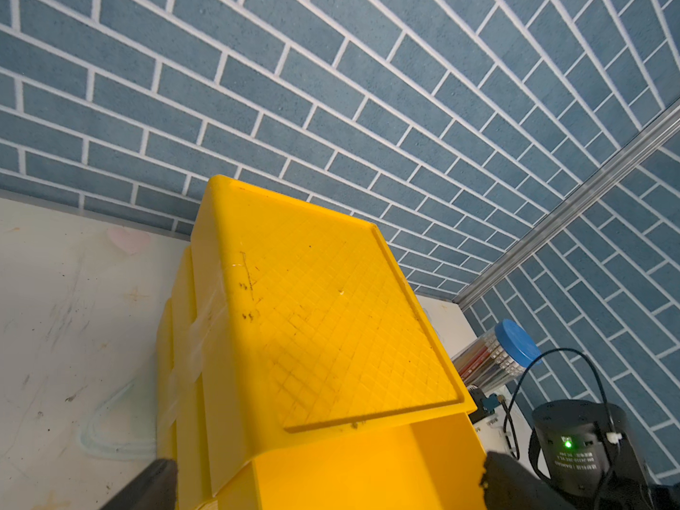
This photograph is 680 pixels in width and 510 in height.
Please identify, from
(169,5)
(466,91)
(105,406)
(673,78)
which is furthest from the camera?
(673,78)

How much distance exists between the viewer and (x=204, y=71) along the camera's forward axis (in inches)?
15.60

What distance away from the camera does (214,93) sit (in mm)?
414

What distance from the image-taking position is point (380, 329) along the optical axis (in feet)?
0.82

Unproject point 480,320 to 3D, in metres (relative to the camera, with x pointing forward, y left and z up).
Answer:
(0.894, -0.386, -0.176)

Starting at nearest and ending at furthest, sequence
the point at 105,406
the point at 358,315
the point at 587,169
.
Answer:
the point at 358,315 < the point at 105,406 < the point at 587,169

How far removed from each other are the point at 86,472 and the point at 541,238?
3.013ft

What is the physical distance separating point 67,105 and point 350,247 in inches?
14.69

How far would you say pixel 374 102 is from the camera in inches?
18.97

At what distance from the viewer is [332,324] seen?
0.734 feet

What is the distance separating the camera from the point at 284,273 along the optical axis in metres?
0.23

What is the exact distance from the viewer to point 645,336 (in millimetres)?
626

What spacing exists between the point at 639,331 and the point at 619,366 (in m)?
0.07

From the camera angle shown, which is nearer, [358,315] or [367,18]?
[358,315]

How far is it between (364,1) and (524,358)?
457mm

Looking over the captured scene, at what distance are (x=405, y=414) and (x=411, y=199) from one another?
0.48 metres

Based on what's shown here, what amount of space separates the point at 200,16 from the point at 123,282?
303 millimetres

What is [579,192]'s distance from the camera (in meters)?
0.75

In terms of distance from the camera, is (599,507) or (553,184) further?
(553,184)

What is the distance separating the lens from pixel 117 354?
1.107 feet

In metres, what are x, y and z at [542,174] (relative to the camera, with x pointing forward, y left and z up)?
(0.693, -0.419, 0.152)

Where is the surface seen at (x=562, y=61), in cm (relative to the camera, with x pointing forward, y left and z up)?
(52.7, -34.0, 27.6)

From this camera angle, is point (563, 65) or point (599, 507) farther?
point (563, 65)
